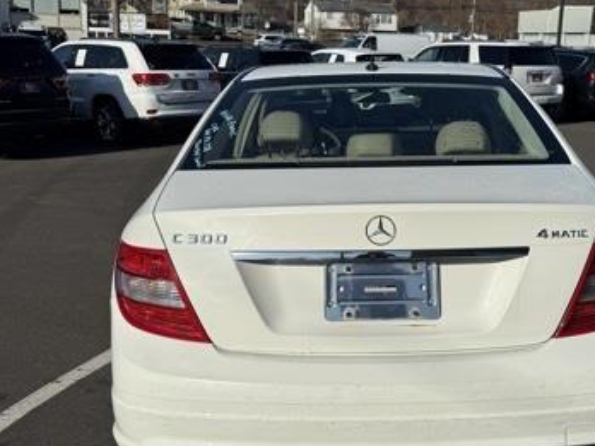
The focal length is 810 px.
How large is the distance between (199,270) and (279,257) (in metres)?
0.25

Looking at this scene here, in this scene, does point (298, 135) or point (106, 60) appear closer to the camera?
point (298, 135)

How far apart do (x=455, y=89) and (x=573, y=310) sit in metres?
1.59

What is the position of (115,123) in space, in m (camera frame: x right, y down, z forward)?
(-3.05, -1.68, 13.93)

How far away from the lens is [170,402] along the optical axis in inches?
101

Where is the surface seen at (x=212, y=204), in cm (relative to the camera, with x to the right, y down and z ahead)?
(-27, -6, 263)

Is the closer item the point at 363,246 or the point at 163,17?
the point at 363,246

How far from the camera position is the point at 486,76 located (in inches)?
152

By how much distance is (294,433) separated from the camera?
2.49 metres

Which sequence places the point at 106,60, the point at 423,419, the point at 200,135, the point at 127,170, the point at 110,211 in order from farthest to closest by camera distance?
1. the point at 106,60
2. the point at 127,170
3. the point at 110,211
4. the point at 200,135
5. the point at 423,419

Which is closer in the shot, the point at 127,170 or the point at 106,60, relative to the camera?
the point at 127,170

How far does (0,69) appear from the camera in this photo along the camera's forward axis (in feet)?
37.4

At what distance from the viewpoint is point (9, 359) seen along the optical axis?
453 cm

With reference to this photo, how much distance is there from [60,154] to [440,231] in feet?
36.4

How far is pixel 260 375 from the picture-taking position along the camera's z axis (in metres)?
2.50

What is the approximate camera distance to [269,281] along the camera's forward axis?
2523mm

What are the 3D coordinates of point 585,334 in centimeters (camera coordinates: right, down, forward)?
(90, 35, 250)

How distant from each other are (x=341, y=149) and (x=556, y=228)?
4.59ft

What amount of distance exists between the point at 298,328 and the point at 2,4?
71.0 metres

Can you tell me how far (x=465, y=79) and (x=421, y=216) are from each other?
5.14ft

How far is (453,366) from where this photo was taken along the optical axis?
2.47m

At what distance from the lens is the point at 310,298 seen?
2.51 m

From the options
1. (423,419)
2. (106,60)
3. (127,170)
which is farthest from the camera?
(106,60)
